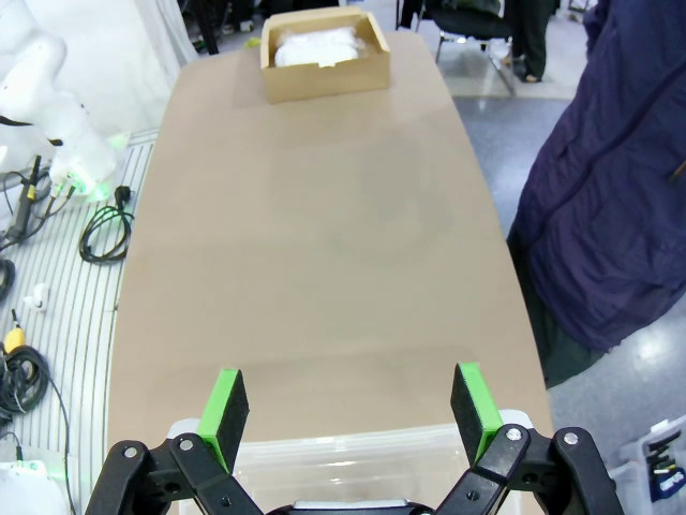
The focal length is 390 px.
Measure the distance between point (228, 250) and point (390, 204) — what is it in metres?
0.26

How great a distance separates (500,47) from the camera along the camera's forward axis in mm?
2325

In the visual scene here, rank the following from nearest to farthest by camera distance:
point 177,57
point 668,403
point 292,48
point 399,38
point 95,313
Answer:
point 95,313 < point 292,48 < point 399,38 < point 668,403 < point 177,57

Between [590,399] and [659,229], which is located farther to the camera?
[590,399]

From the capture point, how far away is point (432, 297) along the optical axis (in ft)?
1.68

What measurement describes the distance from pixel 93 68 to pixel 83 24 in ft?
0.89

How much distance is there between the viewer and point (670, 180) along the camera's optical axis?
0.33 metres

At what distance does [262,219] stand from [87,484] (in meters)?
0.59

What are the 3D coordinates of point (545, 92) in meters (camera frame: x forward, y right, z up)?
(2.093, 1.285, 1.100)

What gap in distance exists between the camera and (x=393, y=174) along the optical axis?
615mm

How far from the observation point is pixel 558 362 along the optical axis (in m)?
0.66

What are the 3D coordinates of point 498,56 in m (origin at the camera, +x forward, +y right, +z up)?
(2.270, 1.067, 1.435)

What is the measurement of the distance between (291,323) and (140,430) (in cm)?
26.0

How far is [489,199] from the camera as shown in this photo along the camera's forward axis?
1.915ft

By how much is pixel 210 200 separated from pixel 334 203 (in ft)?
0.69

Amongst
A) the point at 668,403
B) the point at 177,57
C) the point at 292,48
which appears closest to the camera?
the point at 292,48

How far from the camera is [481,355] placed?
46.9 centimetres

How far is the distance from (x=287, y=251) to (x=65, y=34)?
1808 mm

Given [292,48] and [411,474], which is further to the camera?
[292,48]

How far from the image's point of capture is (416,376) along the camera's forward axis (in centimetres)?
46.4

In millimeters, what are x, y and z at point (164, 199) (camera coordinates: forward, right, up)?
(630, -315, 116)

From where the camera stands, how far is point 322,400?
0.46 metres

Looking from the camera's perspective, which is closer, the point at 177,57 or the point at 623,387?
the point at 623,387
